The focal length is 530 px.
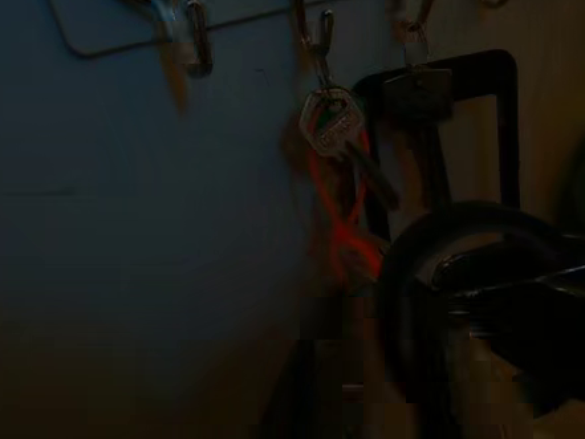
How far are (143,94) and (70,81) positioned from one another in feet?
0.07

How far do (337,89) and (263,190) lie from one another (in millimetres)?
44

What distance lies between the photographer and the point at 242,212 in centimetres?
19.2

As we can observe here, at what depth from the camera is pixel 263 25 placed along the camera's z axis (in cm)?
17.4

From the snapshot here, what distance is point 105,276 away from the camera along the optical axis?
17.9 cm

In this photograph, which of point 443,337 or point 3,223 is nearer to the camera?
point 443,337

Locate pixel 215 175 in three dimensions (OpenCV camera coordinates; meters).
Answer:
(-0.026, -0.015, 0.183)

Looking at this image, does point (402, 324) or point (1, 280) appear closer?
point (402, 324)

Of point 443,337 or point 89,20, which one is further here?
point 89,20

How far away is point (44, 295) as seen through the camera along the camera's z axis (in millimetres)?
173

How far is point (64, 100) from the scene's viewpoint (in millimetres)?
157

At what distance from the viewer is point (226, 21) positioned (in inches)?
6.62

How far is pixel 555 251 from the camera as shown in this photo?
0.336 feet

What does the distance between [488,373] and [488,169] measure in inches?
6.65

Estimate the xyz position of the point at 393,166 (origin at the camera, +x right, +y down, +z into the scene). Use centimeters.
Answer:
(4.1, -2.1, 21.3)

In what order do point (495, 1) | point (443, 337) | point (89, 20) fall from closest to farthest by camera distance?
point (443, 337) → point (89, 20) → point (495, 1)

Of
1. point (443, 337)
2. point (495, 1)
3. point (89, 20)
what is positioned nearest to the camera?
point (443, 337)

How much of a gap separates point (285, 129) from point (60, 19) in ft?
0.25

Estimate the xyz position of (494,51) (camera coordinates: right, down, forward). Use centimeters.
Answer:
(7.8, -6.5, 19.9)

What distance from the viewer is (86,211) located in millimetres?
170

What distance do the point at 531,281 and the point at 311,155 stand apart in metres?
0.11

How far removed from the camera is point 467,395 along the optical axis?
0.07m

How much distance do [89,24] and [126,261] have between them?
7.3 centimetres
